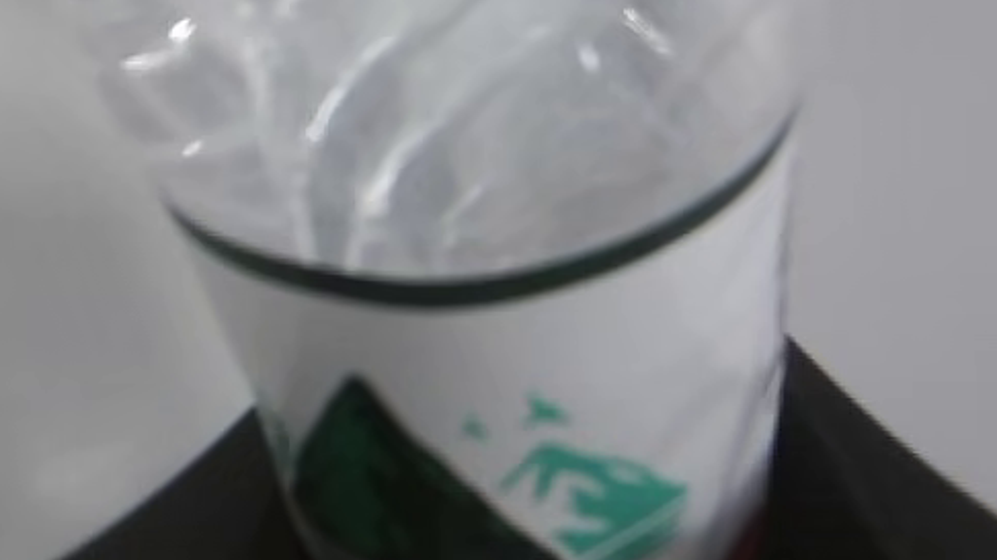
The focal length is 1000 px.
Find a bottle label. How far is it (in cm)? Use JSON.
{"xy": [532, 554], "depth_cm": 8.0}
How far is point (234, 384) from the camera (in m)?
0.319
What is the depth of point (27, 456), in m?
0.250
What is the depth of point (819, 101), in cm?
33.6
